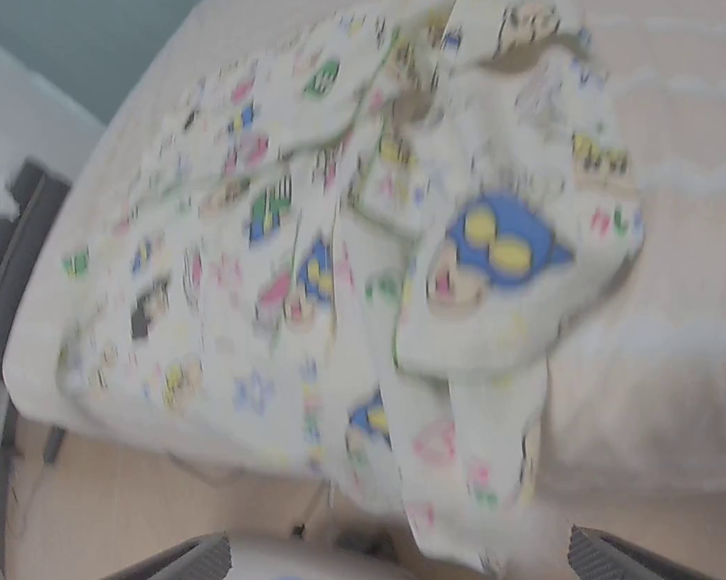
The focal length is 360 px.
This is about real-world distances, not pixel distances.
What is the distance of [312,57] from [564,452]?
1.360 feet

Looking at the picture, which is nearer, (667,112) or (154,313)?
(667,112)

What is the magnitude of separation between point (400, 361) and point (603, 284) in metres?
0.097

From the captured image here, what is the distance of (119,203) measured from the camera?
1.608 ft

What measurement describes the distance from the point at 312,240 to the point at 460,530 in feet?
0.584

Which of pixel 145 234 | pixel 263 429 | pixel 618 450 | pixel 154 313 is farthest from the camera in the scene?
pixel 145 234

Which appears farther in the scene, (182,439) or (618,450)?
(182,439)

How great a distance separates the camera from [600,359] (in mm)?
130

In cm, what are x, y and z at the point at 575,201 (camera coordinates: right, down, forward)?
(10.4, -4.7, 16.4)

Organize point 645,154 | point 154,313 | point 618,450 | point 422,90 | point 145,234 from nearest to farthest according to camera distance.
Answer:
point 618,450 < point 645,154 < point 422,90 < point 154,313 < point 145,234

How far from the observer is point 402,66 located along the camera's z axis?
254mm

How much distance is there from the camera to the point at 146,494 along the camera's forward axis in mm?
812

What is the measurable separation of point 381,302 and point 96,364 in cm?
35.0

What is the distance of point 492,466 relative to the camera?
133 millimetres

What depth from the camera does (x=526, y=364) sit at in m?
0.142

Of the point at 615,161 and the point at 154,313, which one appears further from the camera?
the point at 154,313

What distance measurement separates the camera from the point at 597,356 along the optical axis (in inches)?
5.17

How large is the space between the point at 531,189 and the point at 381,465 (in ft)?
0.525

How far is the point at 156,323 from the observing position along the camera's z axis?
282 millimetres

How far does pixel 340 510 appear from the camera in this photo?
576 mm

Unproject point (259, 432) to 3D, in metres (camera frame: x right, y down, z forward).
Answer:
(-0.065, 0.086, 0.209)

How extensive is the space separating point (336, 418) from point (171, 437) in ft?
0.689

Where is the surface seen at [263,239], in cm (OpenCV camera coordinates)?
(-6.9, -3.6, 25.0)
